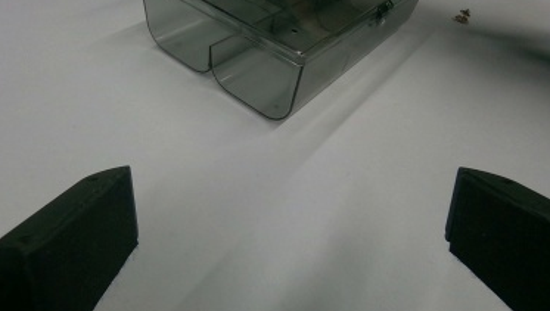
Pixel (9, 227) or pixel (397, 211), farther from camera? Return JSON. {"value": "pixel (397, 211)"}
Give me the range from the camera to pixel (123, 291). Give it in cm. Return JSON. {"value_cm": 12.2}
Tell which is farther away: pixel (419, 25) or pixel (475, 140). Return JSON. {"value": "pixel (419, 25)"}
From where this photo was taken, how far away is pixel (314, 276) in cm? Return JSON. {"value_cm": 13.8}
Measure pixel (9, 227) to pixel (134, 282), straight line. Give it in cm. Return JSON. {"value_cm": 6.0}
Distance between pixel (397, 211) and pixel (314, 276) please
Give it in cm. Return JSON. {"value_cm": 5.9}
